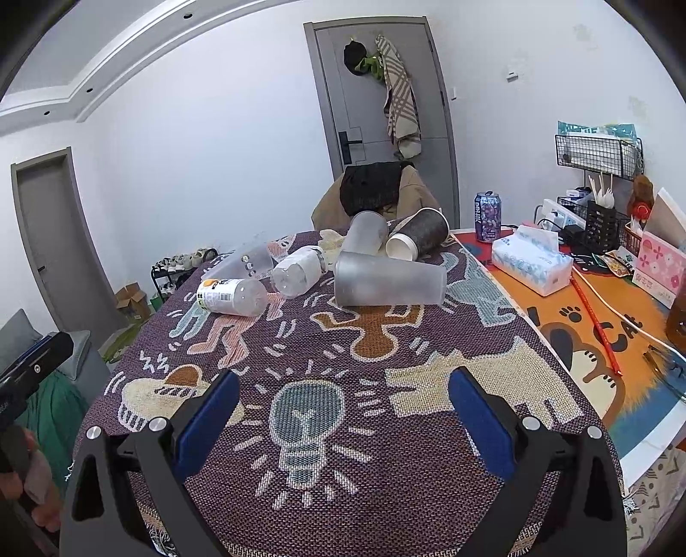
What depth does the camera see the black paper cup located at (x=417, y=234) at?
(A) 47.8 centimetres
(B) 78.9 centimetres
A

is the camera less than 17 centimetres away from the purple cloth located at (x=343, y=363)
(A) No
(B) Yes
A

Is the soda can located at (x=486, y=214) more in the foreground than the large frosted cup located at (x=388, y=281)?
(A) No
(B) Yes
A

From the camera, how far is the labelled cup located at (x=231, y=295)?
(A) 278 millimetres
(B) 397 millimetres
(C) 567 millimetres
B

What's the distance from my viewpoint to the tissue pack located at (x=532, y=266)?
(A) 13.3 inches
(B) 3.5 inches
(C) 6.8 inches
A

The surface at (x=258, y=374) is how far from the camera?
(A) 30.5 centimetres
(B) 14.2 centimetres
A

